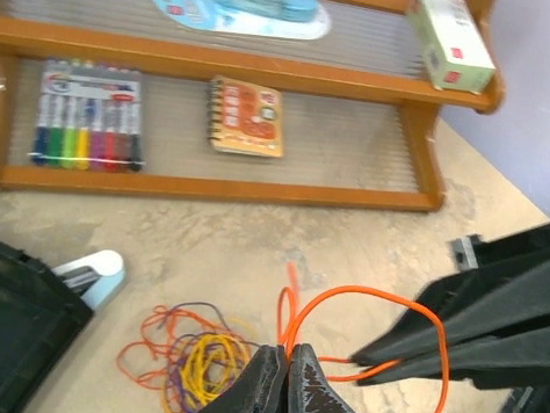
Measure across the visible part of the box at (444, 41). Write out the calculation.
Actual span ~ 6.1 cm
Edges: (422, 50), (477, 30)
Span in the image = sqrt((477 - 422)**2 + (50 - 30)**2) = 59 px
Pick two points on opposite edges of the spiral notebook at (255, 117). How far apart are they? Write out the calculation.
Actual span ~ 8.4 cm
Edges: (210, 117), (281, 117)
Span in the image = 281 - 210 = 71 px
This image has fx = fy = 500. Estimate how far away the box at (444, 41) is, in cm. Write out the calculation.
Distance from the camera = focal length * actual span / span in the image = 500 * 6.1 / 59 = 51.7 cm
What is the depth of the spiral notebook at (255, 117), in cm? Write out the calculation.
Distance from the camera = focal length * actual span / span in the image = 500 * 8.4 / 71 = 59.2 cm
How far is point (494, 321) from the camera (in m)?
0.197
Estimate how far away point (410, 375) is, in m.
0.198
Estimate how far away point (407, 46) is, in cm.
52.6
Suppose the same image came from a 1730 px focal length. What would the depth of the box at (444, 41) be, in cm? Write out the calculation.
Distance from the camera = focal length * actual span / span in the image = 1730 * 6.1 / 59 = 178.9 cm
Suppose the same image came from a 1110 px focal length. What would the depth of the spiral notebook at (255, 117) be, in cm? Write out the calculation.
Distance from the camera = focal length * actual span / span in the image = 1110 * 8.4 / 71 = 131.3 cm
